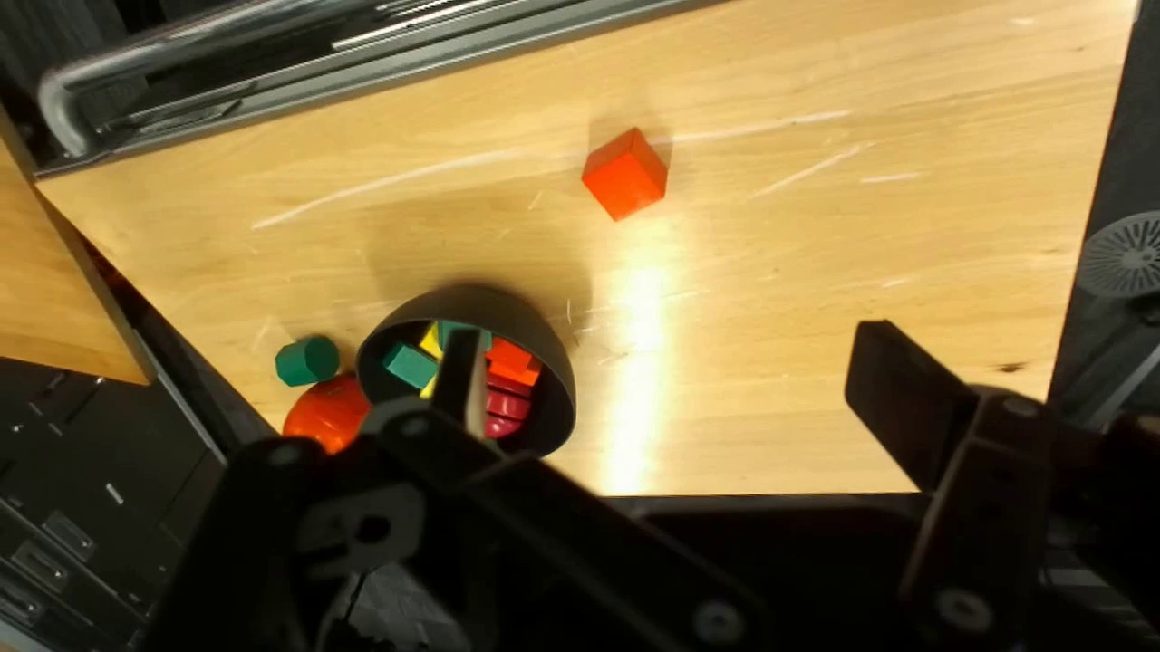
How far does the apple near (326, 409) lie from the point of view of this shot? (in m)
0.592 m.
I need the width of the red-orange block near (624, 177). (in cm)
4.5 cm.
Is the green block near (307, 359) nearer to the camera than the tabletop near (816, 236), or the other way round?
The tabletop.
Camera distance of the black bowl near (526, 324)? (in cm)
48.6 cm.
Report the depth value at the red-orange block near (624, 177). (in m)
0.389 m.
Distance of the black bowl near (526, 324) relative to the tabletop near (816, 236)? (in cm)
20.7 cm.
